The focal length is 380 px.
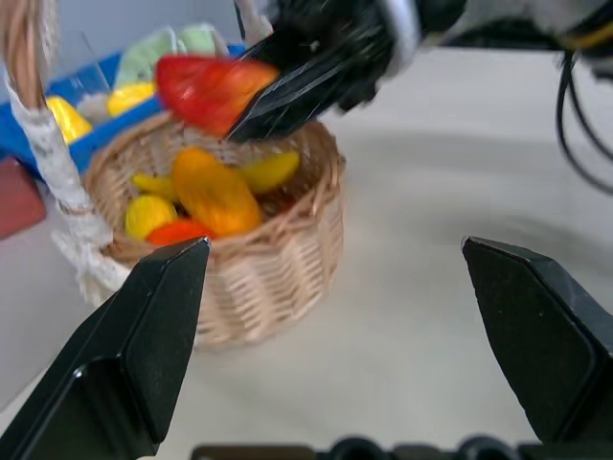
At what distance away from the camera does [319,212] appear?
0.788ft

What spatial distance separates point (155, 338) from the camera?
68mm

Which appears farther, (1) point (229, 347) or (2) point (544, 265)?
(1) point (229, 347)

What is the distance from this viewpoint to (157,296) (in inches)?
2.73

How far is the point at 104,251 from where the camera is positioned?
21.3cm

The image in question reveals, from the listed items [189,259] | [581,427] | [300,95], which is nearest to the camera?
[581,427]

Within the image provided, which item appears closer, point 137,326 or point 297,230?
point 137,326

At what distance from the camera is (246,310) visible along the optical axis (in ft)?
0.813

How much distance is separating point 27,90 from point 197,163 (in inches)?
6.67

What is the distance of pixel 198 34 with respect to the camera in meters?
0.597

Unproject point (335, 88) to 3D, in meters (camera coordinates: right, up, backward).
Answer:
(0.014, 0.063, -0.167)

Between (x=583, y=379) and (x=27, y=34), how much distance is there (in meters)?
0.217

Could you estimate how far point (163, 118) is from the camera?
1.096 ft

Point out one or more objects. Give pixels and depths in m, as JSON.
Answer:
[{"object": "elongated orange-yellow mango", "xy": [212, 191], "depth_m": 0.308}]

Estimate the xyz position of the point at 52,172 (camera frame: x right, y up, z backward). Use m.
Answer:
(-0.121, 0.028, -0.180)

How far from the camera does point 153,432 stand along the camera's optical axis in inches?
2.64

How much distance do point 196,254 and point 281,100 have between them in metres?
0.095

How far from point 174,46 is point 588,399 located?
25.65 inches
